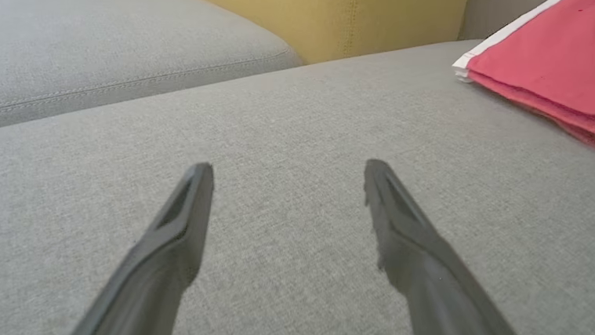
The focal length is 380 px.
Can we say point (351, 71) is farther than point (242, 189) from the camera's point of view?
Yes

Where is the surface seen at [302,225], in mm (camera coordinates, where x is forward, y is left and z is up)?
(193, -3, -29)

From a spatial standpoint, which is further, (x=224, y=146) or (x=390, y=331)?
(x=224, y=146)

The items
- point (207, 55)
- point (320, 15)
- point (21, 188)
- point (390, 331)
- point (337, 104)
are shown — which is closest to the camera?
point (390, 331)

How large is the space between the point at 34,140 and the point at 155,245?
0.250m

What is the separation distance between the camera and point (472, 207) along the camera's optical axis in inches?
8.32

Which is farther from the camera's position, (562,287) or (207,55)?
(207,55)

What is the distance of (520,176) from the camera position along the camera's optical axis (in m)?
0.238

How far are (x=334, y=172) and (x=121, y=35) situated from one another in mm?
462

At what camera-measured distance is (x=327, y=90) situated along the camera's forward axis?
0.344 metres

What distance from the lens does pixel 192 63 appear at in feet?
1.723

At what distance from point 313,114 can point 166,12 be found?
0.490m

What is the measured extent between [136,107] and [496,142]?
282 mm

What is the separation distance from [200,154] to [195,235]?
165mm

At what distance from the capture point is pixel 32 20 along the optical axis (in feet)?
1.904

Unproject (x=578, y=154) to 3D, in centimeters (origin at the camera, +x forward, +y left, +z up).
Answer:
(26.4, -19.3, 0.9)

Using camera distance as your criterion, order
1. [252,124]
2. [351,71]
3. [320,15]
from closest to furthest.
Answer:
1. [252,124]
2. [351,71]
3. [320,15]

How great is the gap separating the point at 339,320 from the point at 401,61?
358mm

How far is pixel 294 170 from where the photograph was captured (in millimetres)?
231

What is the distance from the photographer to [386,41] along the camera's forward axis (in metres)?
0.632

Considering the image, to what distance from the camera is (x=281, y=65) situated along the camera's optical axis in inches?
23.94

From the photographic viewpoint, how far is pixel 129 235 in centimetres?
18.3

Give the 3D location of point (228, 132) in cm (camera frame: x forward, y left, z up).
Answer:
(27.0, 4.9, 2.5)
